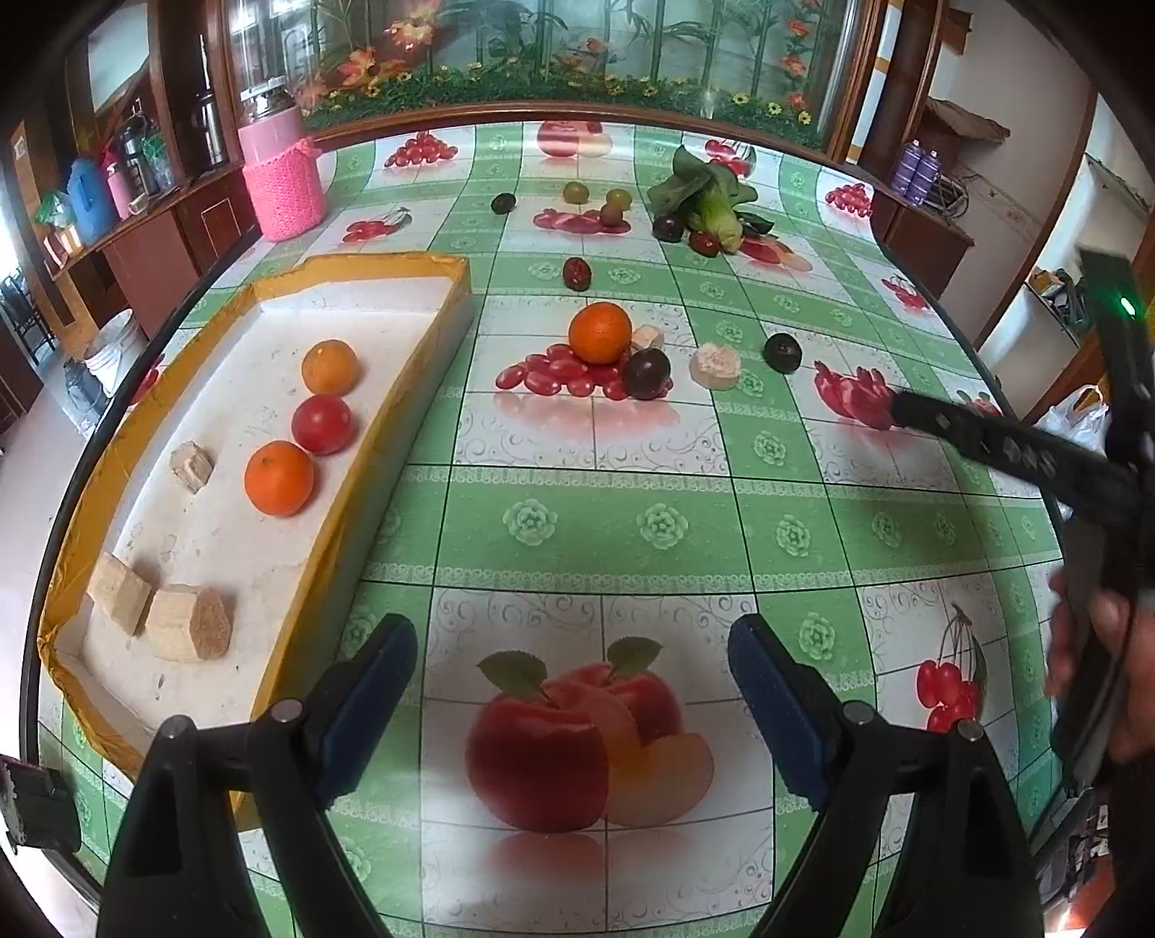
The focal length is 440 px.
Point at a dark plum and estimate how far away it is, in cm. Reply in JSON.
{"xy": [647, 373], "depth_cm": 21.6}
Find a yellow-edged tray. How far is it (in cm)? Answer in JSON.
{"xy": [405, 374], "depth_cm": 16.9}
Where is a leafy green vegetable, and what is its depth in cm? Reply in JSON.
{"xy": [711, 201], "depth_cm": 31.8}
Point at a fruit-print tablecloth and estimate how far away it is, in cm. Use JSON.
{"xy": [650, 519], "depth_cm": 19.4}
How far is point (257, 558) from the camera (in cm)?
16.7
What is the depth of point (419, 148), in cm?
40.2
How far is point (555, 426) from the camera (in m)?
0.217
